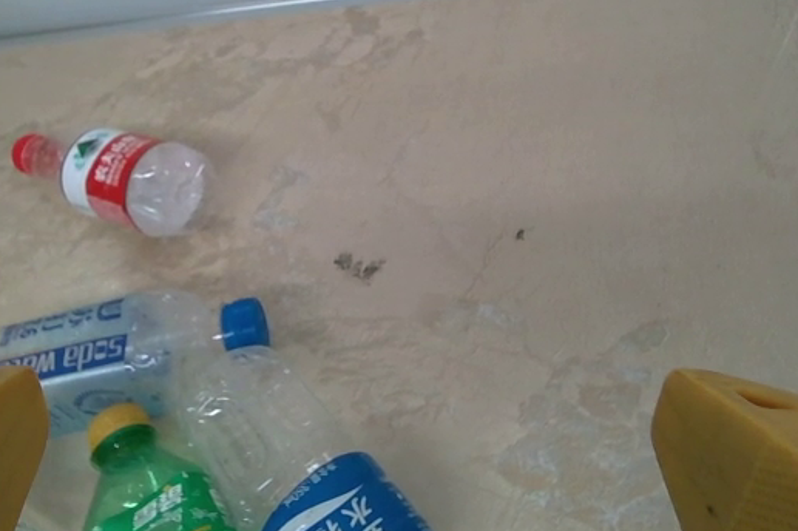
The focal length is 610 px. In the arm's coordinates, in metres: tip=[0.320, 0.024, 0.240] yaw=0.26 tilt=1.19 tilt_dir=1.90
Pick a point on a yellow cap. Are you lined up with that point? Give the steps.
Yellow cap: at (122, 416)
Spot straight below the gripper: below the picture
Offset right in the picture ≈ -0.151 m
Offset up in the picture ≈ 0.073 m
Picture right, in the arm's axes = (cos(yaw), sin(yaw)) = (cos(0.26), sin(0.26)) = (0.966, 0.257)
Picture up, in the arm's axes = (-sin(yaw), cos(yaw)) = (-0.257, 0.966)
Move = offset right × picture right + offset up × picture up = -0.151 × (0.966, 0.257) + 0.073 × (-0.257, 0.966) = (-0.165, 0.032) m
Target = tip + move = (0.320, 0.024) + (-0.165, 0.032) = (0.155, 0.056) m
Length of the move = √((-0.165)² + 0.032²) = 0.168 m
Lined up (within 0.02 m)? 0.168 ≥ 0.02, so no
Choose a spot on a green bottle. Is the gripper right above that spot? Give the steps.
Green bottle: at (156, 503)
Spot straight below the gripper: below the picture
Offset right in the picture ≈ -0.116 m
Offset up in the picture ≈ 0.028 m
Picture right, in the arm's axes = (cos(yaw), sin(yaw)) = (cos(0.26), sin(0.26)) = (0.966, 0.257)
Picture up, in the arm's axes = (-sin(yaw), cos(yaw)) = (-0.257, 0.966)
Move = offset right × picture right + offset up × picture up = -0.116 × (0.966, 0.257) + 0.028 × (-0.257, 0.966) = (-0.119, -0.003) m
Target = tip + move = (0.320, 0.024) + (-0.119, -0.003) = (0.201, 0.021) m
Length of the move = √((-0.119)² + (-0.003)²) = 0.119 m
Lined up (within 0.02 m)? 0.119 ≥ 0.02, so no
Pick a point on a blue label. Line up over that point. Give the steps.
Blue label: at (344, 505)
Spot straight below the gripper: below the picture
Offset right in the picture ≈ -0.032 m
Offset up in the picture ≈ 0.023 m
Picture right, in the arm's axes = (cos(yaw), sin(yaw)) = (cos(0.26), sin(0.26)) = (0.966, 0.257)
Picture up, in the arm's axes = (-sin(yaw), cos(yaw)) = (-0.257, 0.966)
Move = offset right × picture right + offset up × picture up = -0.032 × (0.966, 0.257) + 0.023 × (-0.257, 0.966) = (-0.037, 0.014) m
Target = tip + move = (0.320, 0.024) + (-0.037, 0.014) = (0.283, 0.038) m
Length of the move = √((-0.037)² + 0.014²) = 0.040 m
Lined up before moving (within 0.02 m)? 0.040 ≥ 0.02, so no
